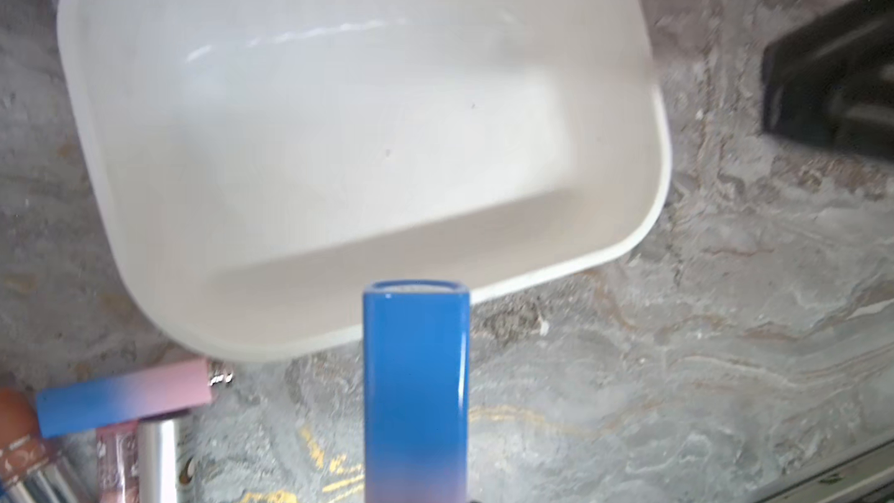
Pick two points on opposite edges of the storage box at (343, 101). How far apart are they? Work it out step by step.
Actual span: about 24.3 cm
Edges: (86, 164), (646, 28)
Span in pixels = sqrt((646 - 86)^2 + (164 - 28)^2) = 576 px
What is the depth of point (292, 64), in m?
0.221
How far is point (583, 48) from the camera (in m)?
0.231
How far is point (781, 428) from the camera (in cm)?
29.6
